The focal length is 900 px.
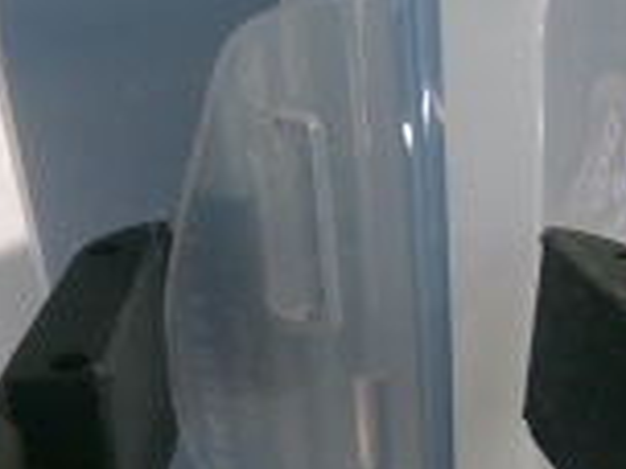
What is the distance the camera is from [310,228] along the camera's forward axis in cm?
10.4

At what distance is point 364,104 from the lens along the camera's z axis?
0.098 m

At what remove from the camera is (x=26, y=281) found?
17.2cm

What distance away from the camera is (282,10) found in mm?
101

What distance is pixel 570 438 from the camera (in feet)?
0.332

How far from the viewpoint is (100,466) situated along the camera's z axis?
0.080 metres

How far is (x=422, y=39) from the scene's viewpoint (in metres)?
0.096

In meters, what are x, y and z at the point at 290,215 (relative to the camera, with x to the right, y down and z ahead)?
(-0.003, -0.002, 0.105)

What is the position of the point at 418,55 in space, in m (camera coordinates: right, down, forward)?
(0.011, -0.019, 0.096)

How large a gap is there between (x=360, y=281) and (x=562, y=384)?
2.7 centimetres

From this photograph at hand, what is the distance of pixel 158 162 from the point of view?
12.7cm

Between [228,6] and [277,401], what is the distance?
4.9cm

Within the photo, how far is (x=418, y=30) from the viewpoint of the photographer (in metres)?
0.096

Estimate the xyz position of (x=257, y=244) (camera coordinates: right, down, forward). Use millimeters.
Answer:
(-7, 1, 109)
